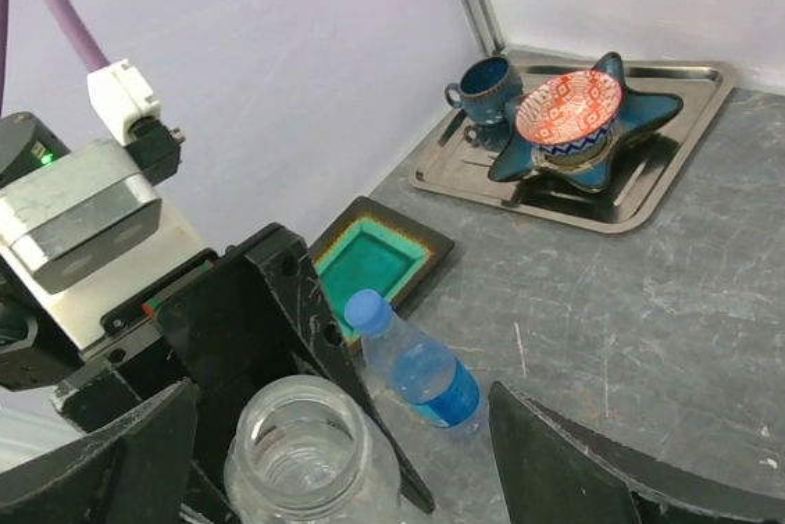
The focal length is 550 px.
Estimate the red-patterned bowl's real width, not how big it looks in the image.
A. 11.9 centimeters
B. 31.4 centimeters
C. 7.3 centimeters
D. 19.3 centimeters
A
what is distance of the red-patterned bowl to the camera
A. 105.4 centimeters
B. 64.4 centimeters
B
